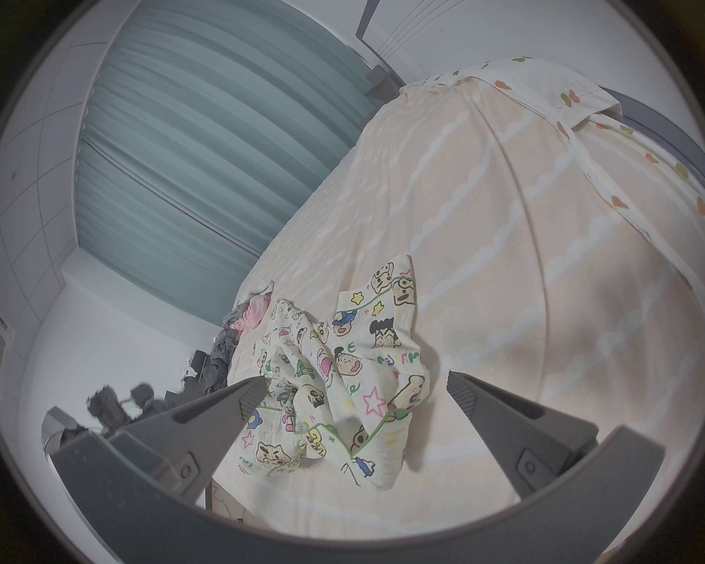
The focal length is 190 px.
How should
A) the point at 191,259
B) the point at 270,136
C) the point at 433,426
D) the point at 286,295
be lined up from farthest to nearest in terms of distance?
1. the point at 191,259
2. the point at 270,136
3. the point at 286,295
4. the point at 433,426

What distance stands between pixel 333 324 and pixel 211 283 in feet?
7.41

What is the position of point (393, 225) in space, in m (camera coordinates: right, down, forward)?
(0.064, -0.087, 0.285)

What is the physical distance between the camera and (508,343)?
0.13 metres

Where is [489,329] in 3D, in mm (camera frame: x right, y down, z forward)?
(121, 42, 144)

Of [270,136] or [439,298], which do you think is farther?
[270,136]

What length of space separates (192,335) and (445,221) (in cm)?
303.5

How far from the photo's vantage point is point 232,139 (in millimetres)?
1004

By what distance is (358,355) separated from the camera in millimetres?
222

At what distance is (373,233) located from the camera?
13.39 inches

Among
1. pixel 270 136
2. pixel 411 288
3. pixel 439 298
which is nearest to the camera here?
pixel 439 298

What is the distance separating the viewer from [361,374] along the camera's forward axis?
0.19 meters

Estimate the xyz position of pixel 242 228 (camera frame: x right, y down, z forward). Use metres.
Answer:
(-0.961, -0.467, 1.505)

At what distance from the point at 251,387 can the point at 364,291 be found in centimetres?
24.1

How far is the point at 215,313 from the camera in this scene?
2.24 m

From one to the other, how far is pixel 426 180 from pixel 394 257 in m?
0.12

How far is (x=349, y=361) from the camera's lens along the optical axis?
22.4 cm

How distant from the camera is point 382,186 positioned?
1.107ft

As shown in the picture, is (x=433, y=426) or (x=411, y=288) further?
(x=411, y=288)

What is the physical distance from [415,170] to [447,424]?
309 millimetres

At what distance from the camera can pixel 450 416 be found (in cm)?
13.5

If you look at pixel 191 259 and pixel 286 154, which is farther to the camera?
pixel 191 259

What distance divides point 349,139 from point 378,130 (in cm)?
99.3
